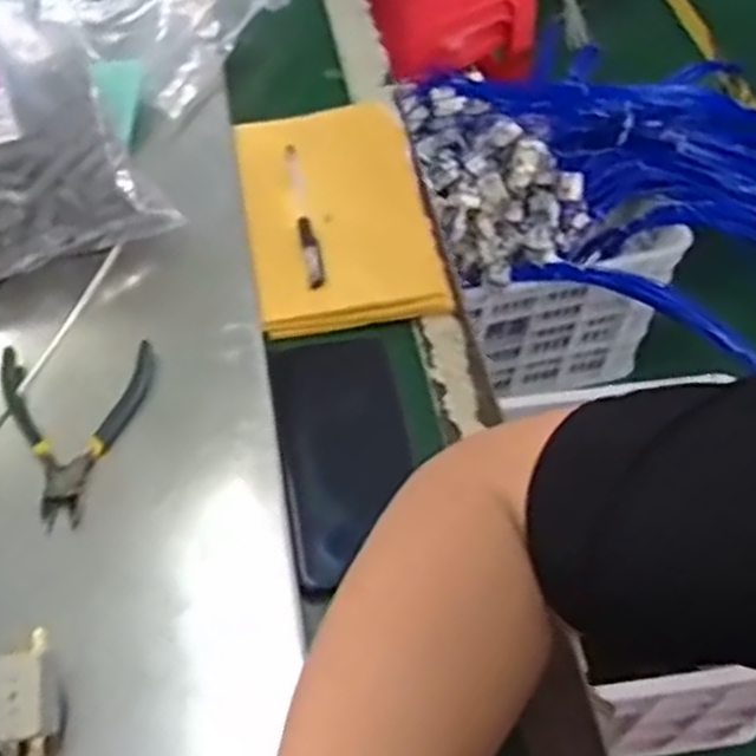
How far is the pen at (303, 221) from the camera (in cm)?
64.1
